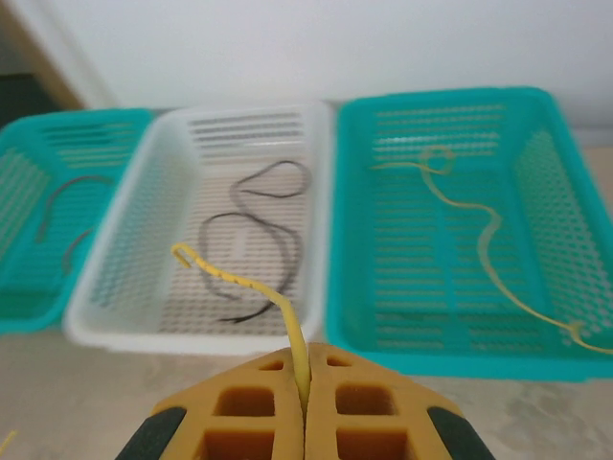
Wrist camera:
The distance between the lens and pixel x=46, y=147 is 632 millimetres.
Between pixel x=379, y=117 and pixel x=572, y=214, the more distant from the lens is pixel x=379, y=117.
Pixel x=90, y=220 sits 595 millimetres from the camera.
